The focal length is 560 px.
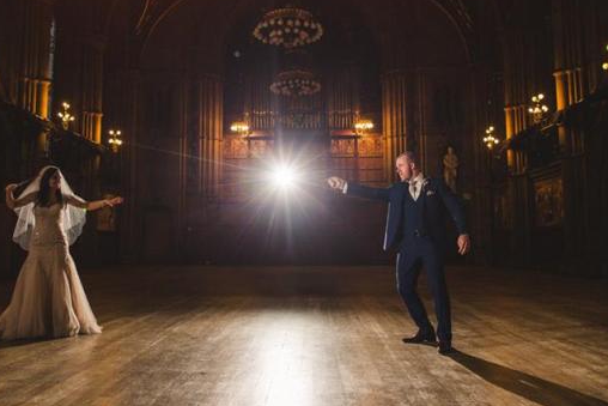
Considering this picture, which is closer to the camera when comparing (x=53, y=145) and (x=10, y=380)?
(x=10, y=380)

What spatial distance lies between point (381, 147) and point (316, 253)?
5773mm

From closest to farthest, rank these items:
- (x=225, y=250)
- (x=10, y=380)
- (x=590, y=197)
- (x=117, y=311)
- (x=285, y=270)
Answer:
(x=10, y=380), (x=117, y=311), (x=590, y=197), (x=285, y=270), (x=225, y=250)

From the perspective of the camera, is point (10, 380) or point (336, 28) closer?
point (10, 380)

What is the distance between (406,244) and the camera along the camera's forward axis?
5431 mm

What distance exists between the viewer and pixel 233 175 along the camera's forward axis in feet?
83.7

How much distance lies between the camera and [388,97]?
25881 mm

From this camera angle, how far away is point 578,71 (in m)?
16.9

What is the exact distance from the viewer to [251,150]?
84.2 feet

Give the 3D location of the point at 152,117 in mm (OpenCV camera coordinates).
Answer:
(-7069, -3964, 25345)

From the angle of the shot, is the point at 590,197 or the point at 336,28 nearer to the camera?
the point at 590,197

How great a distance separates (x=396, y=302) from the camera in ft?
31.0

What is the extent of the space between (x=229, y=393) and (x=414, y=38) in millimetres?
24653

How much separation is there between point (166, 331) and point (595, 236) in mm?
13730

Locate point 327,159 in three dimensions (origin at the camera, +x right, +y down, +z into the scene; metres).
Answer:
(1.04, -1.98, 25.49)

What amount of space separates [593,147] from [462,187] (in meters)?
8.89

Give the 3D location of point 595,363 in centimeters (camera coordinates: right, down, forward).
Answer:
(237, 130, 479)

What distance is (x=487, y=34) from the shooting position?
2474cm

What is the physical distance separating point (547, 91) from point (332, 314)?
16.0 metres

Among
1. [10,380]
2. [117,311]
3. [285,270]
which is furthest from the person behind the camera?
[285,270]

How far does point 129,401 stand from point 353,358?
2.07 m

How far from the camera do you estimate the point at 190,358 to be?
4.76m

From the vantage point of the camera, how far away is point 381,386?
3.92 meters
